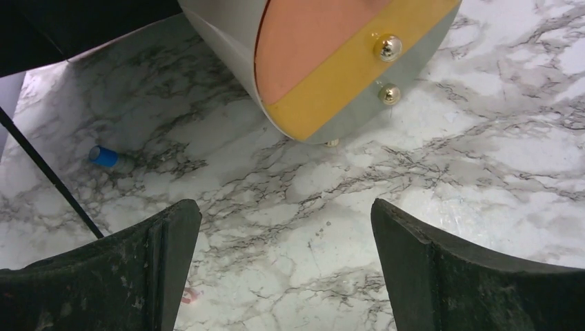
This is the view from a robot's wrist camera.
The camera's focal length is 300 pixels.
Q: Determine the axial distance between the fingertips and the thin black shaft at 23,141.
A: 6.1 in
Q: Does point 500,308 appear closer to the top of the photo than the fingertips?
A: No
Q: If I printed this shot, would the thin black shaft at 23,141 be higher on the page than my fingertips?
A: Yes
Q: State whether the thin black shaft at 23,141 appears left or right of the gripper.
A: Left
